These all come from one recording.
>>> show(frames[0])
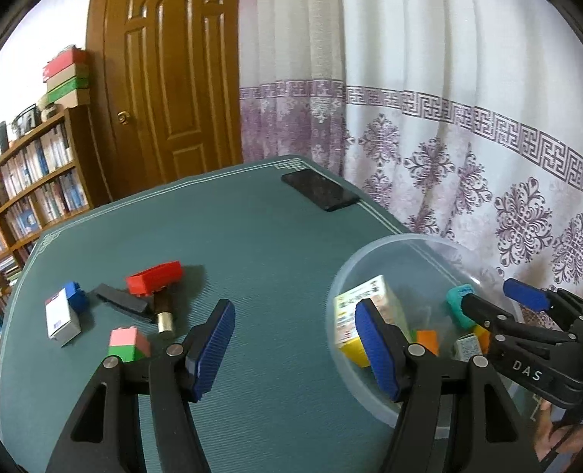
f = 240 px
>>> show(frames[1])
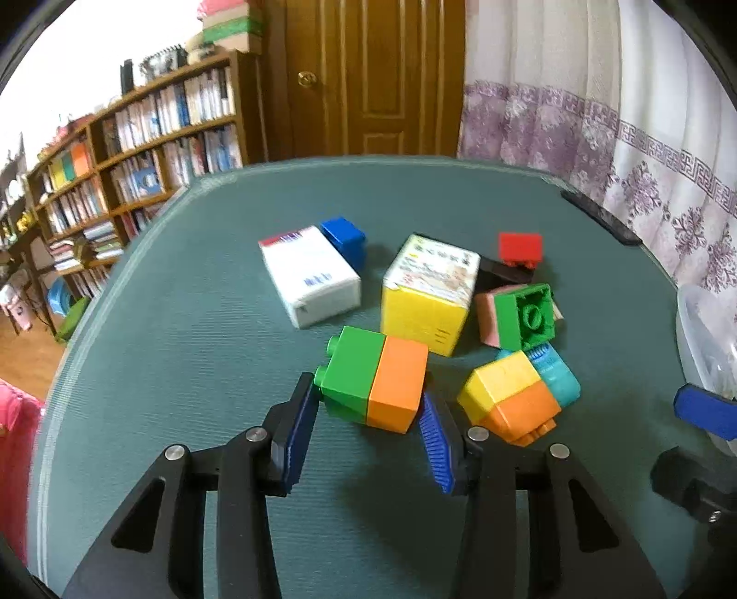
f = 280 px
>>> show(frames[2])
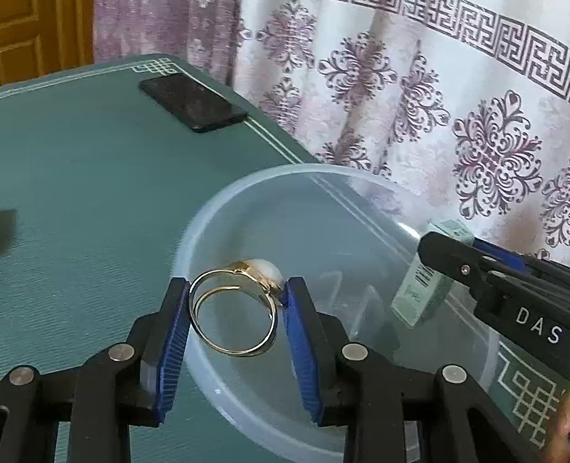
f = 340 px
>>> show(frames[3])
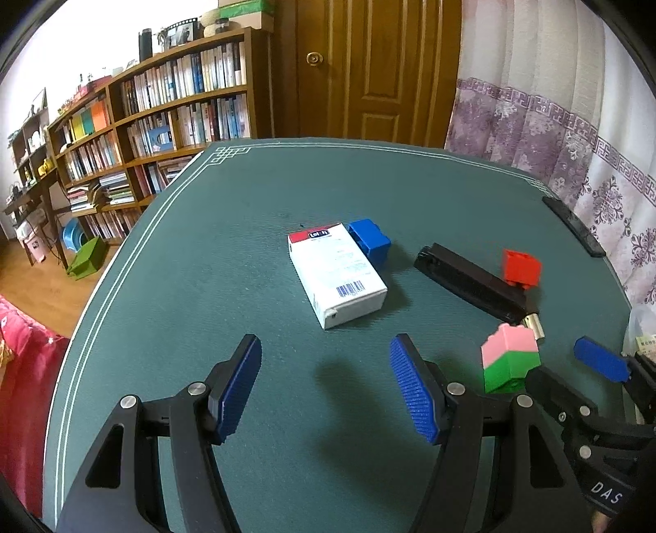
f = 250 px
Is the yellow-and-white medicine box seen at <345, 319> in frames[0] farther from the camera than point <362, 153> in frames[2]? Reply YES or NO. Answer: NO
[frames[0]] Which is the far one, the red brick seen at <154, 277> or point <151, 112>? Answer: point <151, 112>
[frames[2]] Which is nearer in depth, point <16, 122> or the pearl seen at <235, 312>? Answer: the pearl seen at <235, 312>
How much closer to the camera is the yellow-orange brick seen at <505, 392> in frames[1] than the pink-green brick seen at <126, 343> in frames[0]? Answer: 48 millimetres
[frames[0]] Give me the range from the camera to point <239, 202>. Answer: approximately 418 millimetres
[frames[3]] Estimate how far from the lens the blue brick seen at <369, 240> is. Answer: approximately 185 millimetres
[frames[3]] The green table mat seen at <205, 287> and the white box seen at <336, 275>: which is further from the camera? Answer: the green table mat
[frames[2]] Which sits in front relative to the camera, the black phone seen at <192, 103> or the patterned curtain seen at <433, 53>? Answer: the patterned curtain
